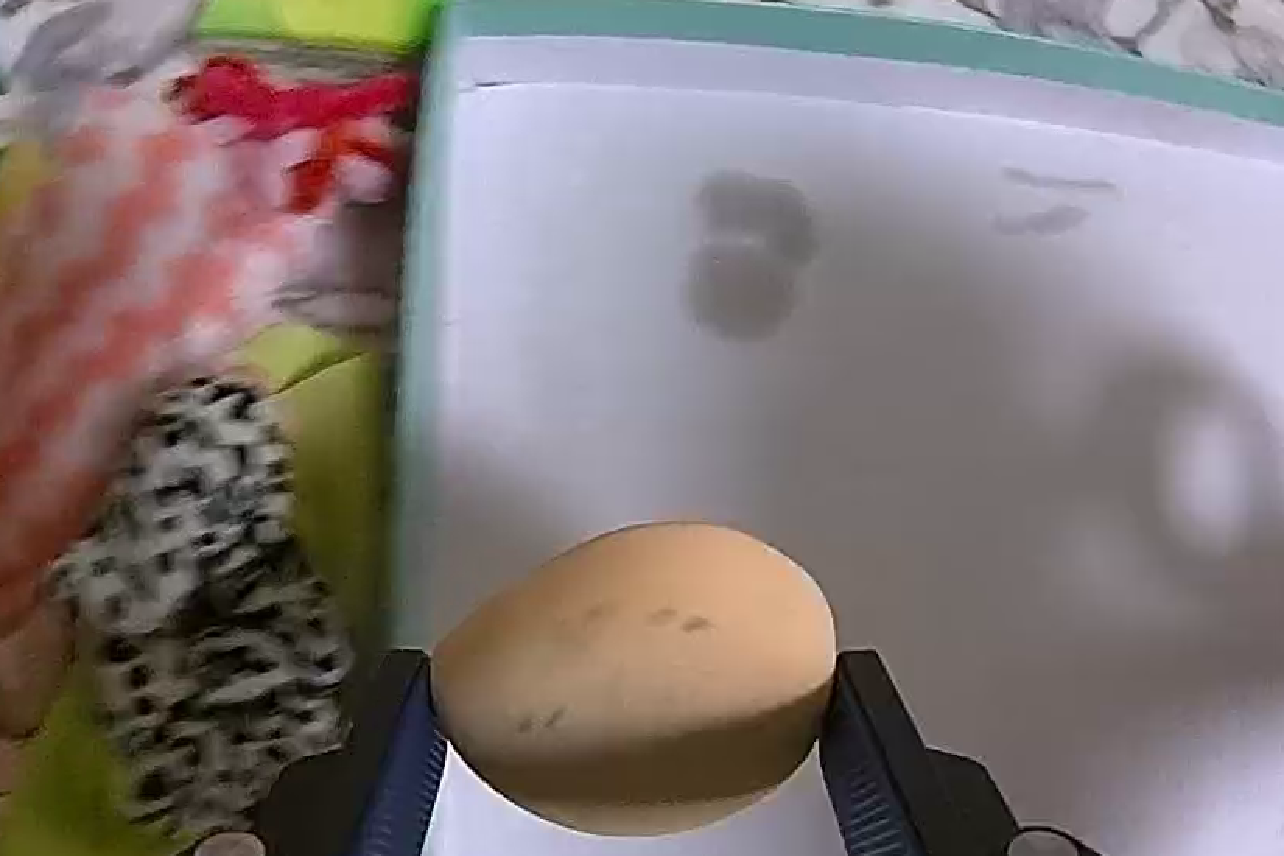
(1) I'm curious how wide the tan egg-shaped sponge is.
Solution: 0.045 m.
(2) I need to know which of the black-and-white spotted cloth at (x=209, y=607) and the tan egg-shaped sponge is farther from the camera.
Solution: The black-and-white spotted cloth.
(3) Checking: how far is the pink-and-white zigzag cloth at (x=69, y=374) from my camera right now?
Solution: 0.148 m.
